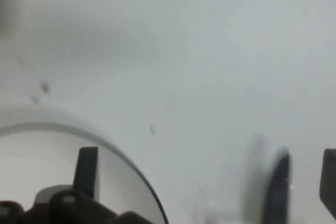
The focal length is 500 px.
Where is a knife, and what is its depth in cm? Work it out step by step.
Position in the image: (276, 191)
Edge pixels: (264, 194), (290, 197)
Span in pixels = √((290 − 264)² + (197 − 194)²) = 26 px
Actual span ≈ 1.8 cm
Distance = focal length × actual span ÷ span in pixels = 500 × 1.8 ÷ 26 = 34.6 cm
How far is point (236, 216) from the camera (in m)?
0.375
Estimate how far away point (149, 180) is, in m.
0.378
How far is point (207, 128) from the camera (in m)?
0.390
